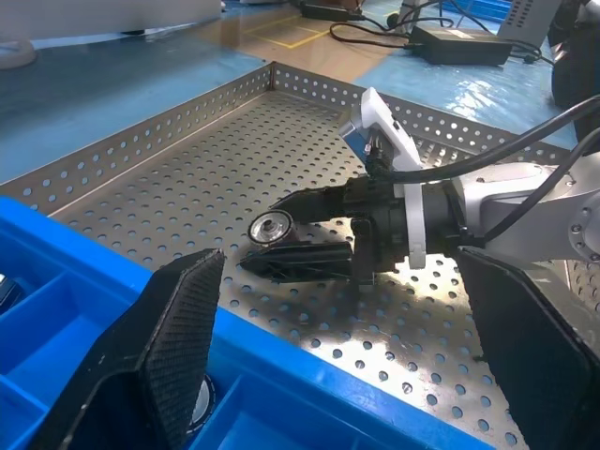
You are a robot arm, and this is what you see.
Find the distance between the point at (x=376, y=164) and the camera.
=> 20.1 centimetres.
Work out how far the point at (x=268, y=227) is from the camera's viewpoint.
=> 27.3 centimetres.
Please tell me whether the point at (x=337, y=108) or the point at (x=417, y=52) is farther from the camera.
=> The point at (x=417, y=52).
Let me know the depth of the point at (x=242, y=241).
=> 29.1 centimetres.
Camera-to-point at (x=219, y=260) range?
=> 10.2 centimetres.
